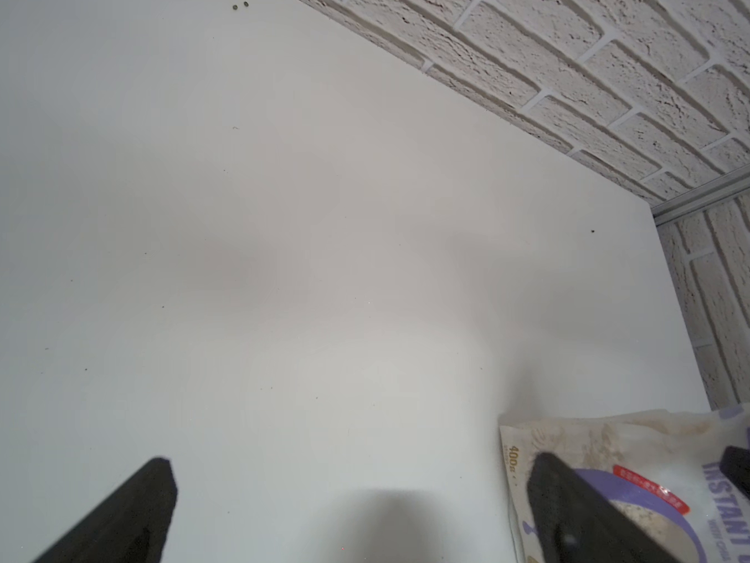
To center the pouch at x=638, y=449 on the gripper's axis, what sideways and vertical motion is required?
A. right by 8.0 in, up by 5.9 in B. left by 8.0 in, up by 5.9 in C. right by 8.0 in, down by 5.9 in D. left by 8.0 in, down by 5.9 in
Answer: C.
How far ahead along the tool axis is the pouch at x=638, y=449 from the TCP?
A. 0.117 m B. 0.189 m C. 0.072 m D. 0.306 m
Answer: A.
